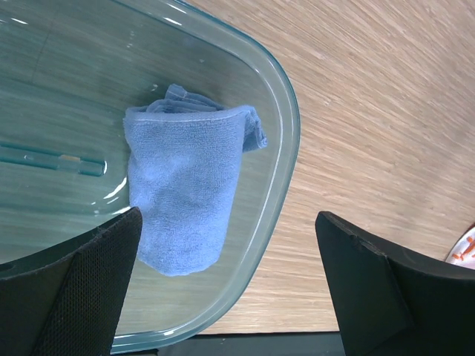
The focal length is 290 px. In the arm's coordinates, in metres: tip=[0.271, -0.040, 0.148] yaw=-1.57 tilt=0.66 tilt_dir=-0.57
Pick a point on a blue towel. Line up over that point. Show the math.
Blue towel: at (188, 142)
Spot straight below the gripper: (194, 175)
Error right in the picture ~ -0.003 m
Error up in the picture ~ 0.024 m
Picture right, in the arm's axes = (cos(yaw), sin(yaw)) = (cos(-1.57), sin(-1.57)) = (0.001, -1.000)
Picture up, in the arm's axes = (-sin(yaw), cos(yaw)) = (1.000, 0.001)
Move = error right * picture right + error up * picture up = -0.003 * (0.001, -1.000) + 0.024 * (1.000, 0.001) = (0.024, 0.003) m
New position = tip + move = (0.271, -0.040) + (0.024, 0.003) = (0.295, -0.037) m
Length of the move = sqrt(0.024**2 + 0.003**2) = 0.024 m
Lined up already (within 0.02 m)? 0.024 >= 0.02, so no
